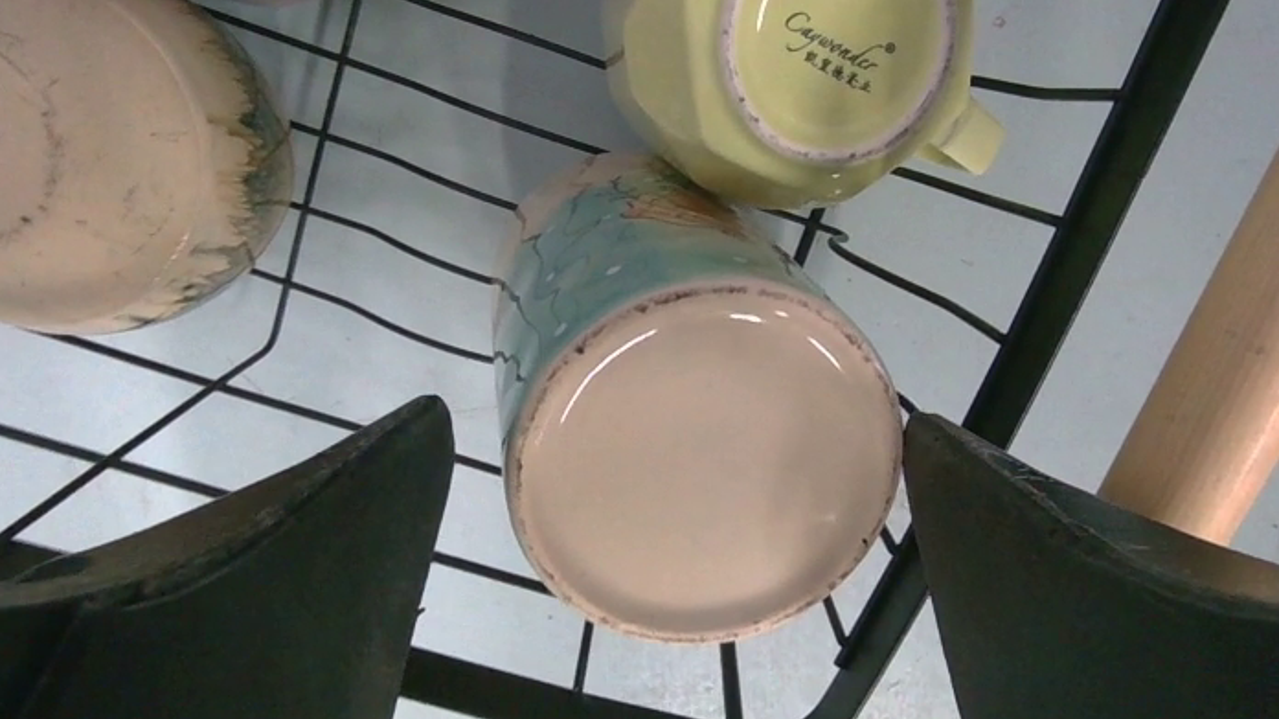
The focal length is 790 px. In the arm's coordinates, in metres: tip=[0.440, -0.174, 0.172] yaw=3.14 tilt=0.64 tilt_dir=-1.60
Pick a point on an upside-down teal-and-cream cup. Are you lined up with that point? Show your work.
Upside-down teal-and-cream cup: at (697, 445)
Spot straight below the gripper: (672, 432)
Offset right in the picture ≈ 0.004 m
Offset up in the picture ≈ 0.001 m
Picture right, in the arm's axes = (cos(yaw), sin(yaw)) = (cos(3.14), sin(3.14)) = (-1.000, 0.002)
Picture up, in the arm's axes = (-sin(yaw), cos(yaw)) = (-0.002, -1.000)
Move = offset right × picture right + offset up × picture up = 0.004 × (-1.000, 0.002) + 0.001 × (-0.002, -1.000) = (-0.004, -0.001) m
Goal = tip + move = (0.440, -0.174) + (-0.004, -0.001) = (0.436, -0.175) m
Distance to move = √((-0.004)² + (-0.001)²) = 0.004 m
Lined up (within 0.02 m)? 0.004 < 0.02, so yes
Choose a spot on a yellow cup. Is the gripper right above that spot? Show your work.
Yellow cup: at (798, 32)
Spot straight below the gripper: (672, 432)
Offset right in the picture ≈ 0.025 m
Offset up in the picture ≈ 0.073 m
Picture right, in the arm's axes = (cos(yaw), sin(yaw)) = (cos(3.14), sin(3.14)) = (-1.000, 0.002)
Picture up, in the arm's axes = (-sin(yaw), cos(yaw)) = (-0.002, -1.000)
Move = offset right × picture right + offset up × picture up = 0.025 × (-1.000, 0.002) + 0.073 × (-0.002, -1.000) = (-0.025, -0.073) m
Goal = tip + move = (0.440, -0.174) + (-0.025, -0.073) = (0.415, -0.247) m
Distance to move = √((-0.025)² + (-0.073)²) = 0.077 m
Lined up (within 0.02 m)? 0.077 ≥ 0.02, so no
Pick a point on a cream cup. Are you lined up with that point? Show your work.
Cream cup: at (63, 133)
Spot straight below the gripper: (672, 432)
Offset right in the picture ≈ -0.141 m
Offset up in the picture ≈ 0.056 m
Picture right, in the arm's axes = (cos(yaw), sin(yaw)) = (cos(3.14), sin(3.14)) = (-1.000, 0.002)
Picture up, in the arm's axes = (-sin(yaw), cos(yaw)) = (-0.002, -1.000)
Move = offset right × picture right + offset up × picture up = -0.141 × (-1.000, 0.002) + 0.056 × (-0.002, -1.000) = (0.141, -0.056) m
Goal = tip + move = (0.440, -0.174) + (0.141, -0.056) = (0.581, -0.230) m
Distance to move = √(0.141² + (-0.056)²) = 0.152 m
Lined up (within 0.02 m)? 0.152 ≥ 0.02, so no
